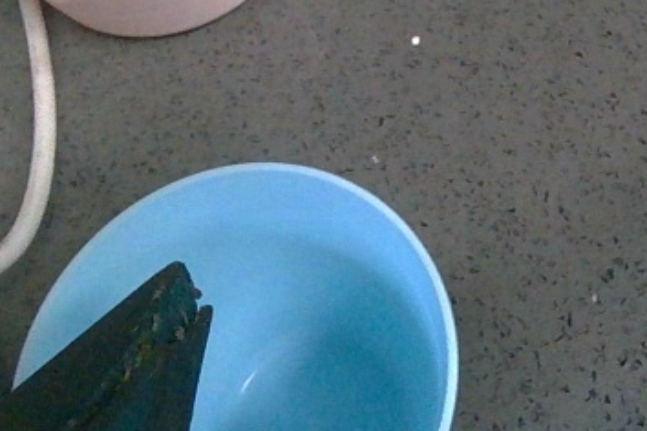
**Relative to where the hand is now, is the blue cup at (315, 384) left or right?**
left

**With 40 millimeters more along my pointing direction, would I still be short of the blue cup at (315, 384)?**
Yes.

